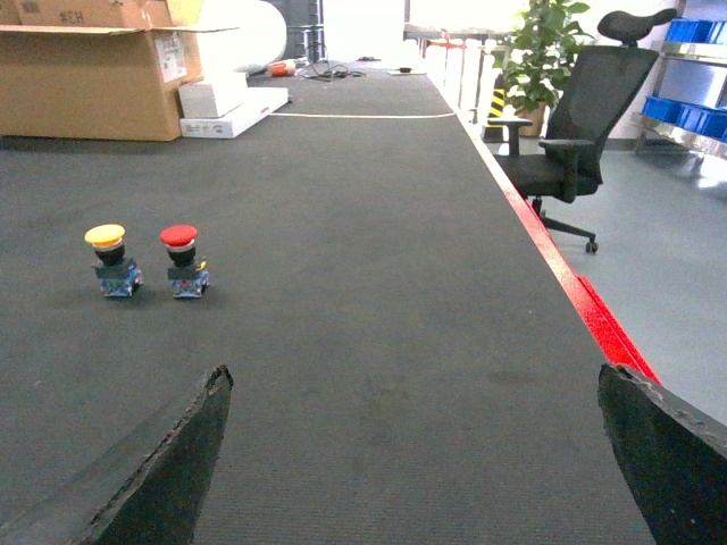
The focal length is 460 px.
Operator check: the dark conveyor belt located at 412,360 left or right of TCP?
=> right
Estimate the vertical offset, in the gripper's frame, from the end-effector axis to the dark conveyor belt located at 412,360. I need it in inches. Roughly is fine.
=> 8 down
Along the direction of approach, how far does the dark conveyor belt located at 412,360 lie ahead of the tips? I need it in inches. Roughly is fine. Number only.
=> 10
